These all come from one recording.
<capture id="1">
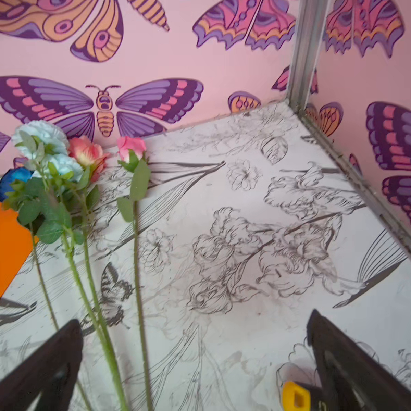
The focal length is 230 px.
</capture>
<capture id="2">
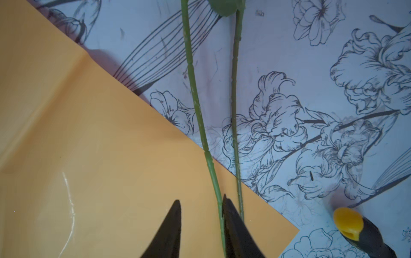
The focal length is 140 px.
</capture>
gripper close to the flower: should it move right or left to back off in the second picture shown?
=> left
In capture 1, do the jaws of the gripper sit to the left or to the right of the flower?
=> right
